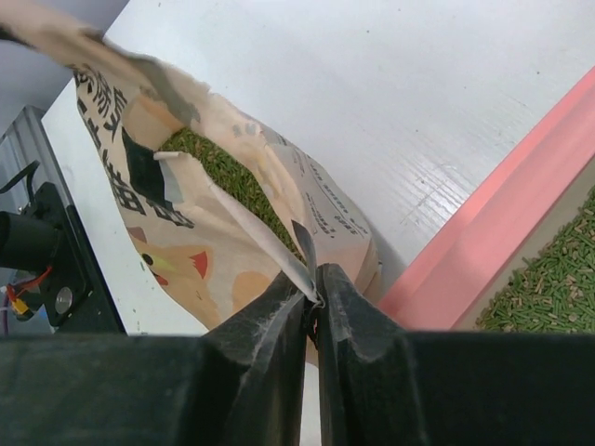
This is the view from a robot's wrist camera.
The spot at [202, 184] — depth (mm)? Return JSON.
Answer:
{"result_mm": 166}
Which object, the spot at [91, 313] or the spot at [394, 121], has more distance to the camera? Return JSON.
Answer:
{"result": "spot at [91, 313]"}
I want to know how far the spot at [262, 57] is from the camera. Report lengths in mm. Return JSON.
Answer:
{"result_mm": 409}
